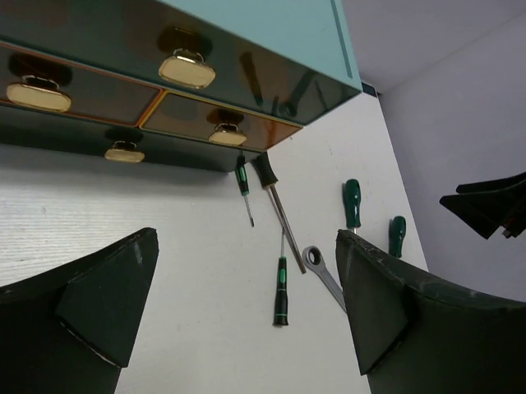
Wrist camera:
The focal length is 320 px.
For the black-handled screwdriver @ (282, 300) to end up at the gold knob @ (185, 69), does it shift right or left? left
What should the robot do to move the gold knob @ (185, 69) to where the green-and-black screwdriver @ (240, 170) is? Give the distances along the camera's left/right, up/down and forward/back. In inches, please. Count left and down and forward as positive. -1.0, 1.9, 10.2
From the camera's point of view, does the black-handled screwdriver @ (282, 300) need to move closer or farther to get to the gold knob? closer
